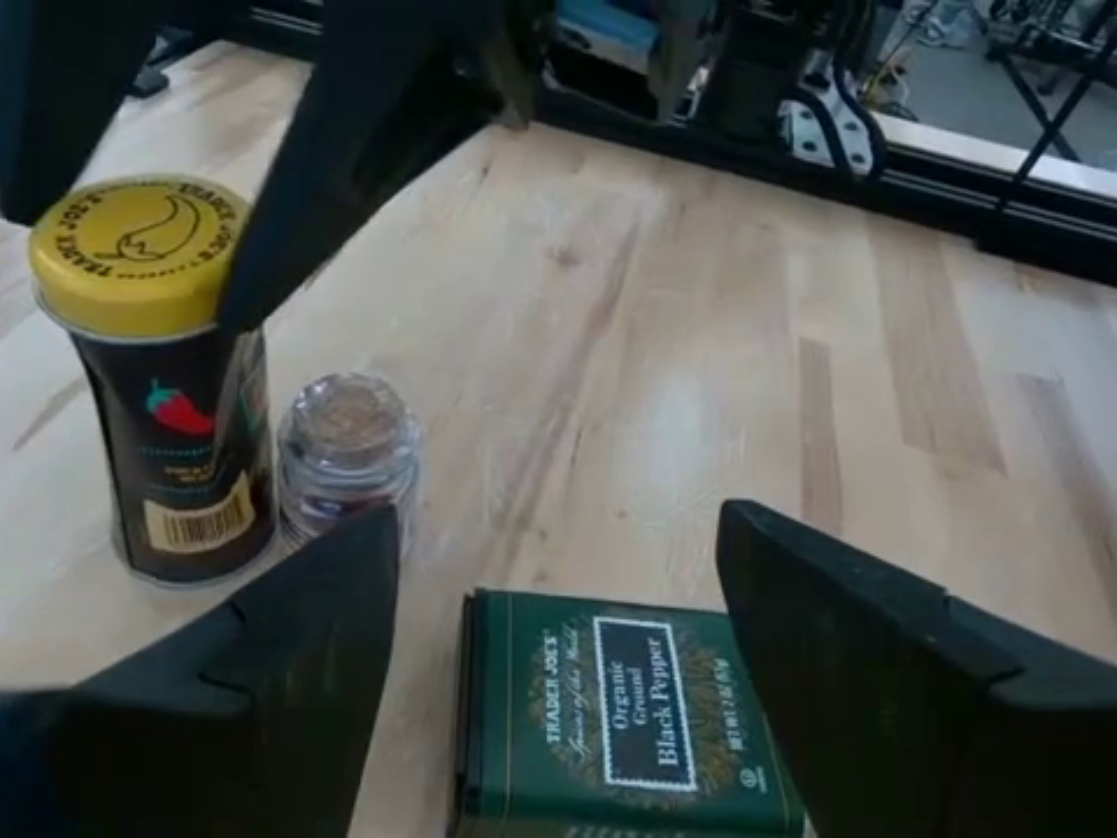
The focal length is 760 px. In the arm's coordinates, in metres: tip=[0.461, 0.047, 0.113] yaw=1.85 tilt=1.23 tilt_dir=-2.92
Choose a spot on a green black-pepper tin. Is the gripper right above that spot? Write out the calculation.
Green black-pepper tin: pixel (620, 713)
Going straight down, the gripper lands at: (478, 793)
Error right in the picture ≈ 0.034 m
Error up in the picture ≈ 0.019 m
Picture right, in the arm's axes = (cos(yaw), sin(yaw)) = (cos(1.85), sin(1.85)) = (-0.276, 0.961)
Picture up, in the arm's axes = (-sin(yaw), cos(yaw)) = (-0.961, -0.276)
Move = error right × picture right + error up × picture up = 0.034 × (-0.276, 0.961) + 0.019 × (-0.961, -0.276) = (-0.028, 0.027) m
Target = tip + move = (0.461, 0.047) + (-0.028, 0.027) = (0.433, 0.074) m
Length of the move = √((-0.028)² + 0.027²) = 0.039 m
Lined up (within 0.02 m)? 0.039 ≥ 0.02, so no
